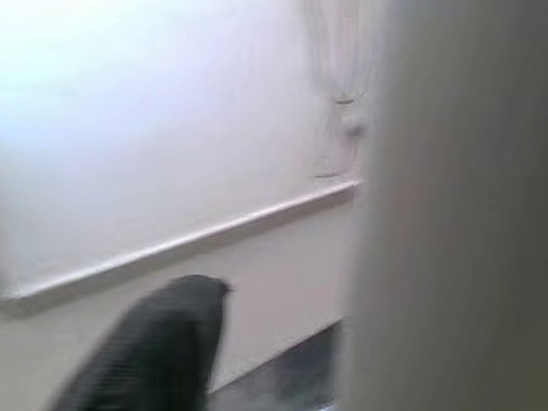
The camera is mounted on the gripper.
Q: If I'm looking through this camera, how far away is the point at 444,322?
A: 5.1 cm
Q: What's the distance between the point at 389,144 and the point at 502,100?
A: 1.3 cm
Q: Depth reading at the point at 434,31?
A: 4.6 cm
